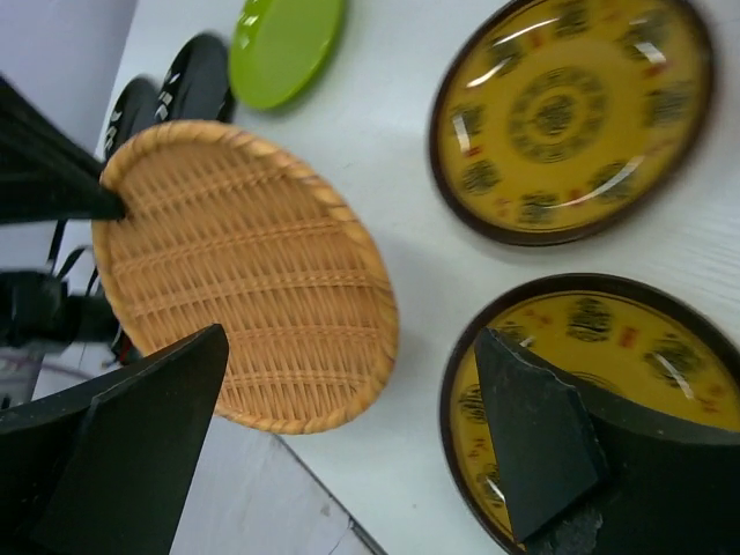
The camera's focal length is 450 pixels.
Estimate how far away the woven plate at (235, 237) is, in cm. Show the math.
True size: about 16.7 cm
Edge pixels: (108, 164), (382, 386)
Apparent size = sqrt((382 - 108)^2 + (386 - 164)^2) = 353 px
Depth = focal length * true size / apparent size = 450 * 16.7 / 353 = 21.3 cm
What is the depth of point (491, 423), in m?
0.129
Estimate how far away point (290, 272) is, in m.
0.225
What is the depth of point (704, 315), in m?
0.203
